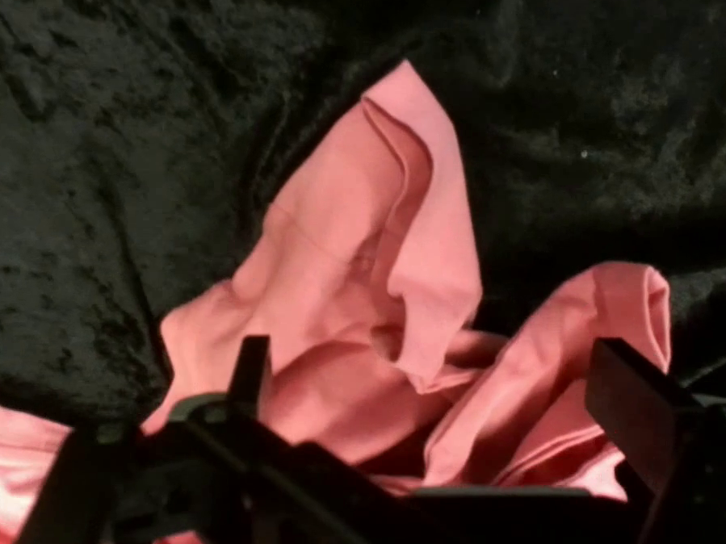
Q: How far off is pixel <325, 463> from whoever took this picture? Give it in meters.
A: 0.093 m.
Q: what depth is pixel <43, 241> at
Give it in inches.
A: 8.2 in.
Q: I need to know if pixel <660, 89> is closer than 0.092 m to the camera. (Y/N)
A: N.
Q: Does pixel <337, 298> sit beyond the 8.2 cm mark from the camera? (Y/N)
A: Y.
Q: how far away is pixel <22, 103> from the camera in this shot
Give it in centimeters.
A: 18.9 cm.
